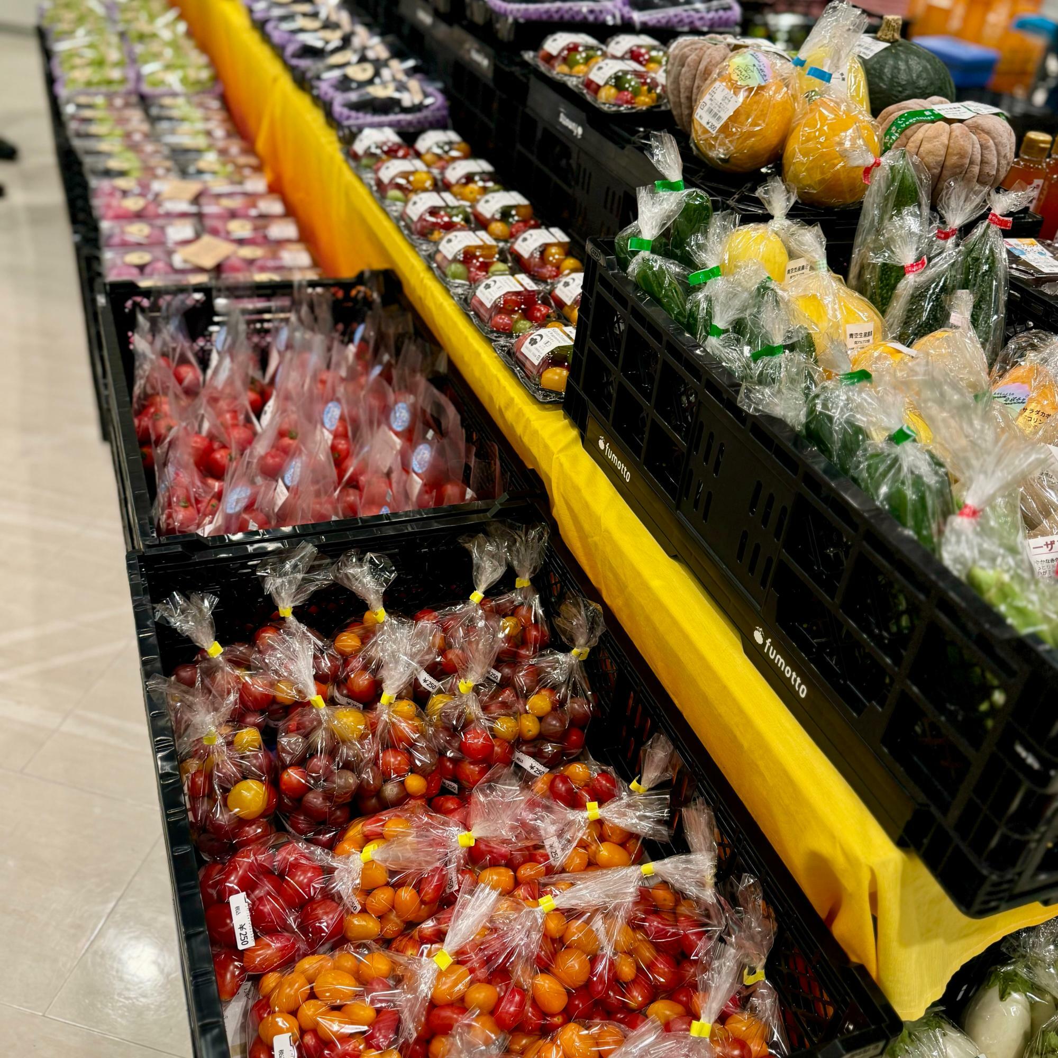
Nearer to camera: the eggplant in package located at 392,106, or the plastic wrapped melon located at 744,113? the plastic wrapped melon
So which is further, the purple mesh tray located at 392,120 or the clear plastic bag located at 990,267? the purple mesh tray
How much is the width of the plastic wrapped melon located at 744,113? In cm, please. ~13.3 cm
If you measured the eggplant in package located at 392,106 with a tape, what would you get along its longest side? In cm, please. ~19.1 cm
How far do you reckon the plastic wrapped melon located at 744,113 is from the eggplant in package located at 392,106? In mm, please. ~994 mm
